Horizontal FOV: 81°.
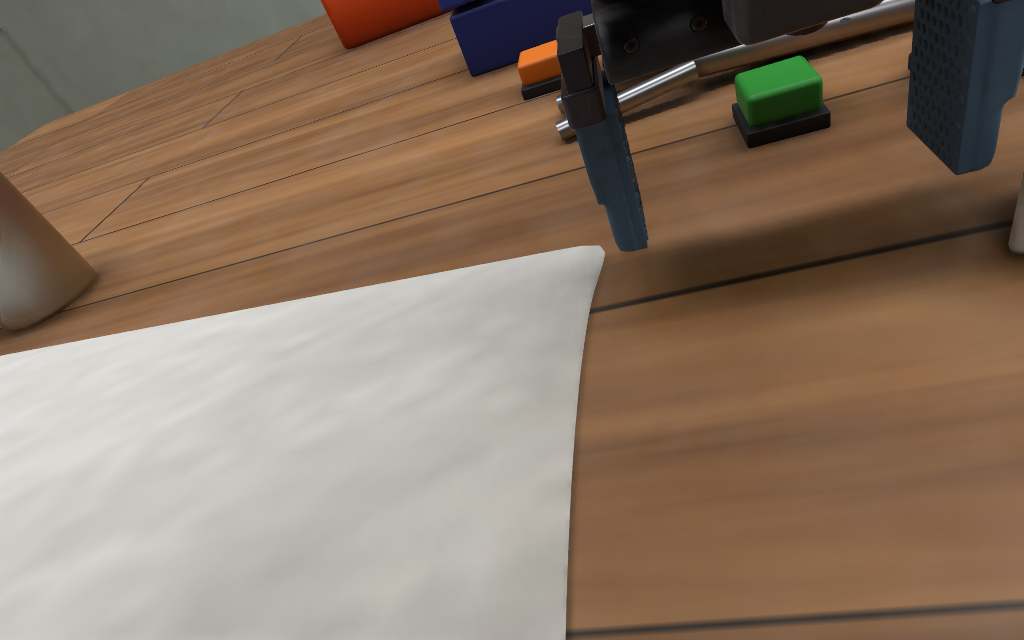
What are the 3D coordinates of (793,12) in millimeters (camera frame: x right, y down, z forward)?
(63, -69, 135)

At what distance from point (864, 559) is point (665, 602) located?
4.6 cm

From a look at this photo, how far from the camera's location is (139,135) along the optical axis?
0.82 meters

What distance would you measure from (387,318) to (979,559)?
207 millimetres

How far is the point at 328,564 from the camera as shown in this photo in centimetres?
16.7

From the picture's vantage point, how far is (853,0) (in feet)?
0.43

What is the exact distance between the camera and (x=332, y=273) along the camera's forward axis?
33.2cm

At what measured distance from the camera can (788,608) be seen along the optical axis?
137 millimetres

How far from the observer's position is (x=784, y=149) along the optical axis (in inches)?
10.79

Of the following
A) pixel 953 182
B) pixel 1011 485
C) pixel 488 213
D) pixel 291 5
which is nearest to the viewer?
pixel 1011 485

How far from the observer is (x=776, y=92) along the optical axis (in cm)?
26.8

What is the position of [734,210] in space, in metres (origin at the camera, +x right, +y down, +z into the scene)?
(0.093, -0.046, 0.253)

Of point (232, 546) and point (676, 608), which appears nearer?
point (676, 608)

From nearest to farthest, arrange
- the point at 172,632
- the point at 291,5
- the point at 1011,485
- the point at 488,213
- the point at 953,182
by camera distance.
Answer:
the point at 1011,485, the point at 172,632, the point at 953,182, the point at 488,213, the point at 291,5

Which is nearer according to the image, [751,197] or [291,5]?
[751,197]

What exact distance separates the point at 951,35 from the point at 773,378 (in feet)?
0.36

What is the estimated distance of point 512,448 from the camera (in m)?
0.19

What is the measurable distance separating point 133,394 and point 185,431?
51 mm

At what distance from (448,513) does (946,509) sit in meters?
0.12

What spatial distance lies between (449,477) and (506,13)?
40.8cm

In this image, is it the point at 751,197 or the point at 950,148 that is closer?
the point at 950,148

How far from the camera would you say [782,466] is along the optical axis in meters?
0.16

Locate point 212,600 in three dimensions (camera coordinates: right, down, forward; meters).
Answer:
(-0.083, 0.077, 0.167)
